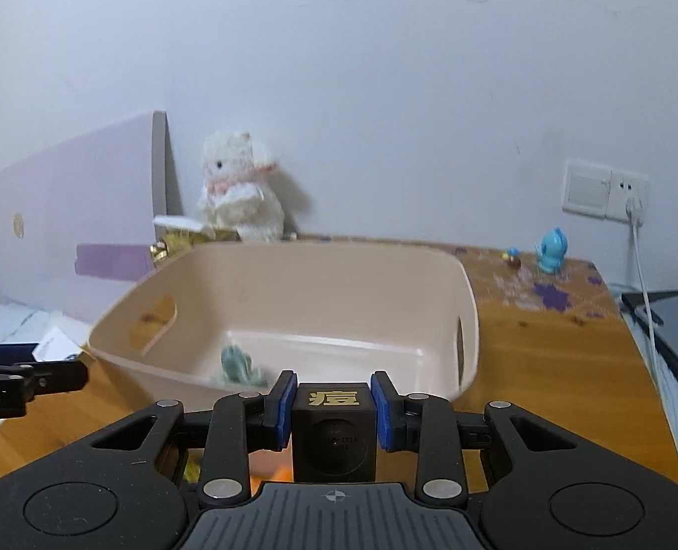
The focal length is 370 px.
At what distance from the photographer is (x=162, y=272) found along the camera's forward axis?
0.358 m

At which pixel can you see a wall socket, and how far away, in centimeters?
[607,189], 50.9 centimeters

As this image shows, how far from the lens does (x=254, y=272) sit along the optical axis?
0.400 m

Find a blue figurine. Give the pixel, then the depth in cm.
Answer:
(552, 244), 51.8 cm

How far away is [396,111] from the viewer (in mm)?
578

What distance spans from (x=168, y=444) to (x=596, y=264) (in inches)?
28.17

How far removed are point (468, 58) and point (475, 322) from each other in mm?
474

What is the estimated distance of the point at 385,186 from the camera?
0.642 m

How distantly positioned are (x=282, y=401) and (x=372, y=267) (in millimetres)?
273

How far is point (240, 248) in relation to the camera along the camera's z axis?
0.392 metres

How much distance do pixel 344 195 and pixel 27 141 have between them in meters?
1.108

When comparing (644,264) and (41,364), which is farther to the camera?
(644,264)

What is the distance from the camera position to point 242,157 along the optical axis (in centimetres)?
59.8

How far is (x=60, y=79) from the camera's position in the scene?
0.736m

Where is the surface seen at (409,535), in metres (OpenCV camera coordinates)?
(0.011, 0.038, 0.045)

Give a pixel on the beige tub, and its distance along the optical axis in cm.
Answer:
(288,264), 38.9 cm

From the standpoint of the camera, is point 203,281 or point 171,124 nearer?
point 203,281

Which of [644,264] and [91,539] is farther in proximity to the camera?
[644,264]

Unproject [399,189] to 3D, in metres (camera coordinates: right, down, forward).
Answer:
(0.105, -0.149, 0.637)

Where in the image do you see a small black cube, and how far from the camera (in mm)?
(334,436), 109 mm

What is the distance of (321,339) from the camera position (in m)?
0.415
